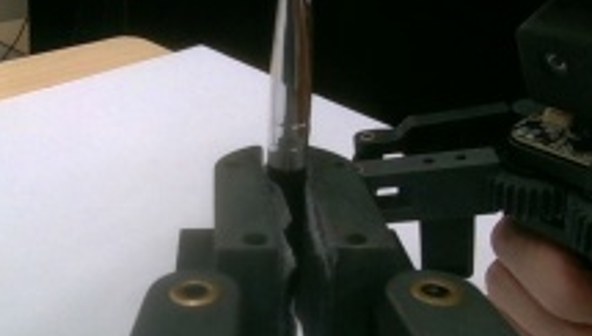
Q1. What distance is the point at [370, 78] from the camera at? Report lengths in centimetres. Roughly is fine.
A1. The camera is separated from the point at [370, 78] by 110 centimetres.

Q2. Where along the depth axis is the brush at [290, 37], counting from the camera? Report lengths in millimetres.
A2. The camera sees the brush at [290, 37] at a depth of 92 millimetres.

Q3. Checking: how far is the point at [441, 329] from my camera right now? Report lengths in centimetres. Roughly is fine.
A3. The point at [441, 329] appears at a camera distance of 7 centimetres.

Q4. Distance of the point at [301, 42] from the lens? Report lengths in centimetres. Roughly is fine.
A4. The point at [301, 42] is at a depth of 9 centimetres.

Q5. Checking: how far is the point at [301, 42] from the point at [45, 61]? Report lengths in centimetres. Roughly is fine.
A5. The vector from the point at [301, 42] to the point at [45, 61] has a length of 53 centimetres.

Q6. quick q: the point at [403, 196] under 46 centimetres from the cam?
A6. yep

